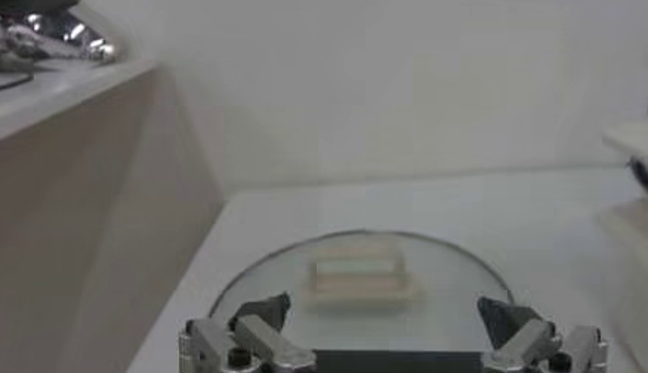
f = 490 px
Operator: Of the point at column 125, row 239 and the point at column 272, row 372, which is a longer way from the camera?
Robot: point at column 125, row 239
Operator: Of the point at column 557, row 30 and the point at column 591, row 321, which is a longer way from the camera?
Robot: point at column 557, row 30
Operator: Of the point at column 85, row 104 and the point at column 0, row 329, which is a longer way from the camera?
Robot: point at column 0, row 329
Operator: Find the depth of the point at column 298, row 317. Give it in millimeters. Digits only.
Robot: 454
